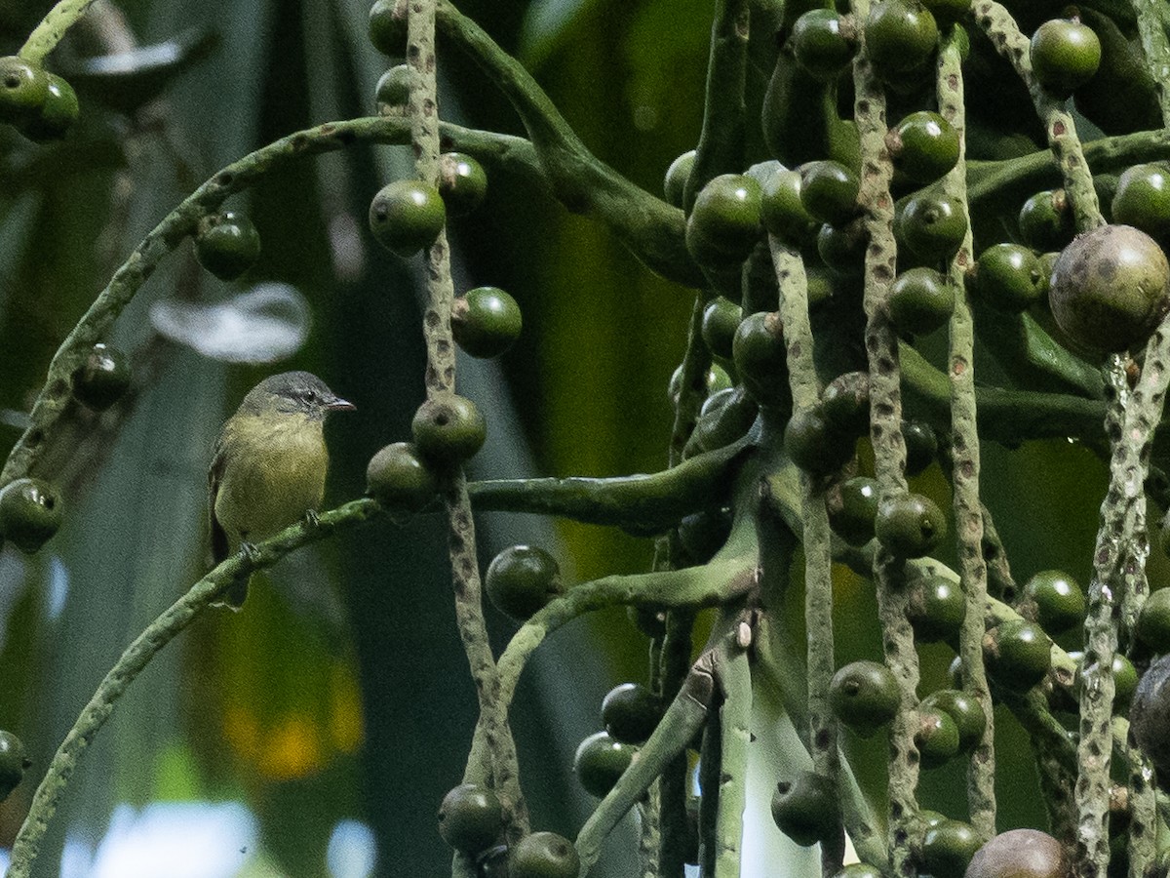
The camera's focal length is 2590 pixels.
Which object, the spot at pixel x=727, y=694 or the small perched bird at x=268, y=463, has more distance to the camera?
Of the pair the spot at pixel x=727, y=694 and the small perched bird at x=268, y=463, the one farther out is the small perched bird at x=268, y=463.
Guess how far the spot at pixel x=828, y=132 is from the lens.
The distance from the camera to the spot at pixel x=828, y=132 is 0.580 m.
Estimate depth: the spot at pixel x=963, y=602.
The spot at pixel x=963, y=602 has a depth from the camera of 0.521 m.
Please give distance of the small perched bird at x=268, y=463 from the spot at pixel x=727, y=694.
The small perched bird at x=268, y=463 and the spot at pixel x=727, y=694 sit about 0.431 m from each other.
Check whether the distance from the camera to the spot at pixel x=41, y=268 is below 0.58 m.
no
